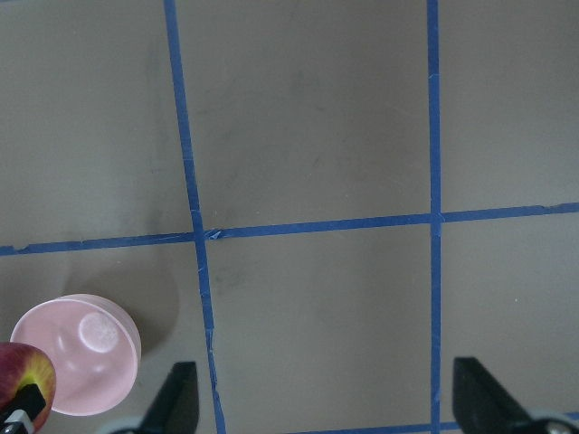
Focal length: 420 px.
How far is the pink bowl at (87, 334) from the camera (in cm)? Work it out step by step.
Physical span ≈ 11.6 cm
Edge pixels: (53, 300), (116, 404)
Apparent span = √((116 − 53)² + (404 − 300)²) = 122 px
Depth = focal length × physical span / apparent span = 420 × 11.6 / 122 = 39.9 cm
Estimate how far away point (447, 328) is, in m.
0.437
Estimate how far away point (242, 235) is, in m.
0.417
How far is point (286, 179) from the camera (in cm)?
40.5
